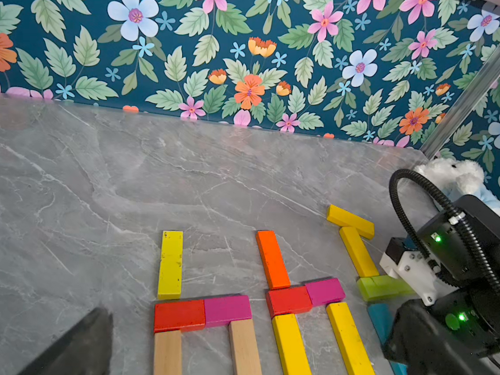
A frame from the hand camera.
Prompt: Which way should the end effector shift to line up with the pink block near (224,309), left or right?
Response: Left.

Prompt: Which way should the end effector shift to line up with the red block near (177,316), left or right?
Response: Left.

Prompt: Which way should the end effector shift to line up with the yellow-green block near (356,360), left or right?
Response: Right.

Prompt: Tell me whether the jaws would still fall short of the yellow-green block near (356,360) once pushed 8 cm along their axis. True or false?
Response: True.

Prompt: What advance is still needed to bring the fingertips level with the pink block near (224,309)? Use centimeters.
Response: 19.3 cm.

